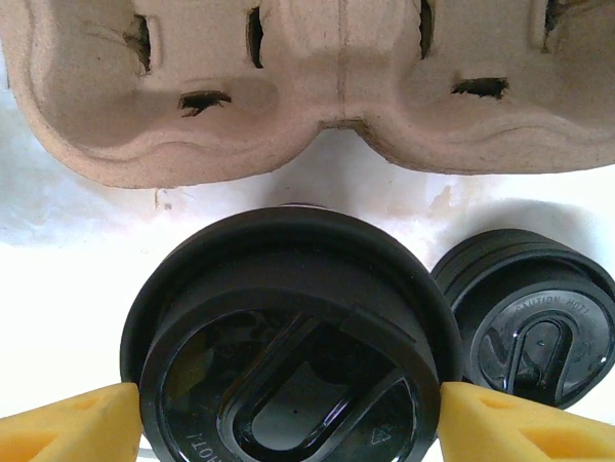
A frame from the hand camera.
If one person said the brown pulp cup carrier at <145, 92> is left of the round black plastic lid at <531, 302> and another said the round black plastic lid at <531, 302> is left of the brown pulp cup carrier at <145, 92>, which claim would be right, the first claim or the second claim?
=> The first claim.
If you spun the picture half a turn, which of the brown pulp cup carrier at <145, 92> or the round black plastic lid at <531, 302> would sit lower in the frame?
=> The brown pulp cup carrier.
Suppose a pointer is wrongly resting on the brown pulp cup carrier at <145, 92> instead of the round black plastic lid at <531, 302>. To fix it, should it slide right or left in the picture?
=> Right.
